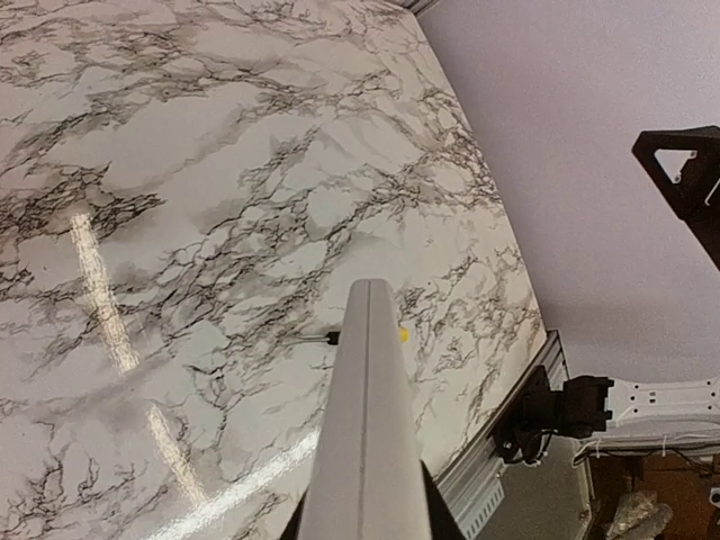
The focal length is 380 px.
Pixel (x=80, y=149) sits 23.2 cm from the camera.
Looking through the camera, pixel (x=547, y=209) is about 63.5 cm away.
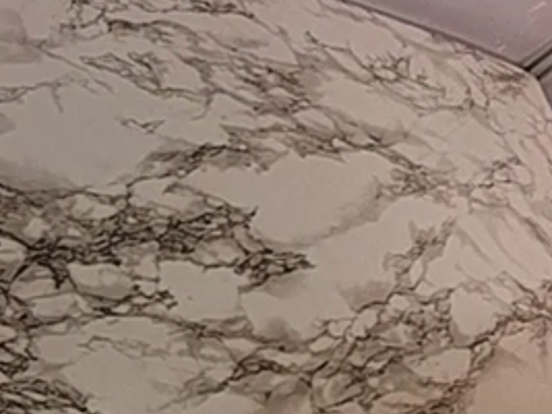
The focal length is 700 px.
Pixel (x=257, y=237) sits 48.2 cm from the camera.
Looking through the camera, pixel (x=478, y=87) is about 82.4 cm away.
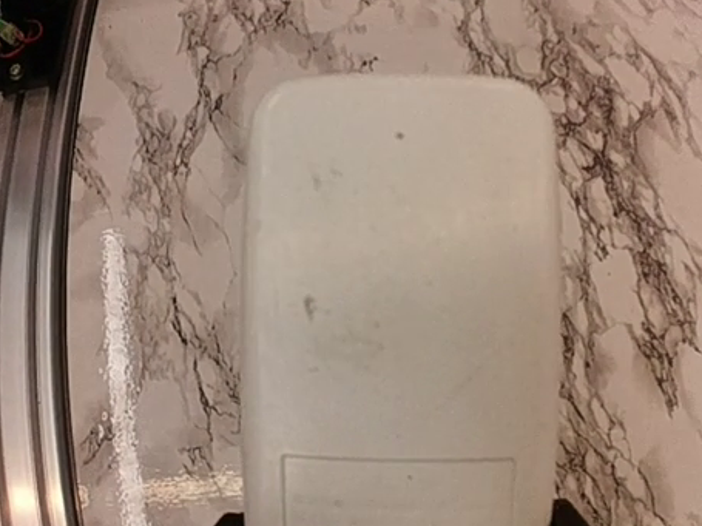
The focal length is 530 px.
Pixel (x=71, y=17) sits 37.3 cm from the camera.
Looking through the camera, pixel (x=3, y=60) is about 33.8 cm away.
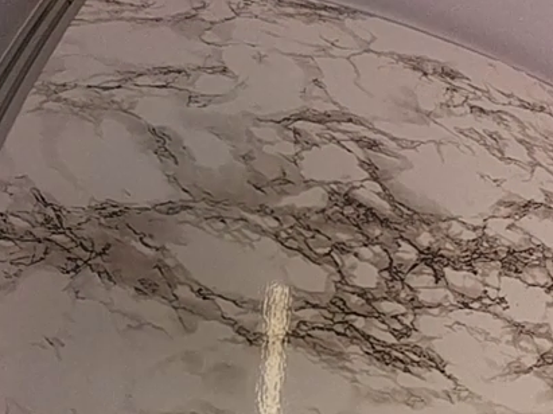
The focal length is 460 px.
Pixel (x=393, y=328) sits 31.1 cm from the camera.
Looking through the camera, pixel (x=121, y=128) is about 34.7 cm away.
